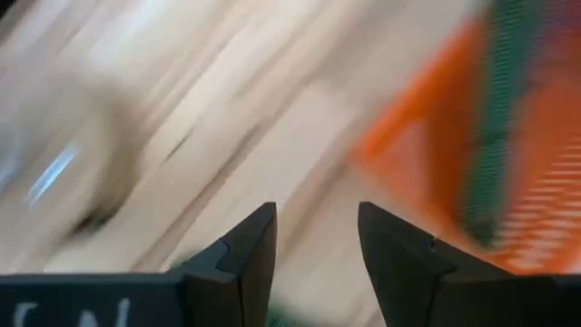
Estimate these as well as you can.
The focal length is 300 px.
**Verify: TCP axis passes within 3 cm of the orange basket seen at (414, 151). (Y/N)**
N

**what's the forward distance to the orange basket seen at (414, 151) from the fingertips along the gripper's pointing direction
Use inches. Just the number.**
4

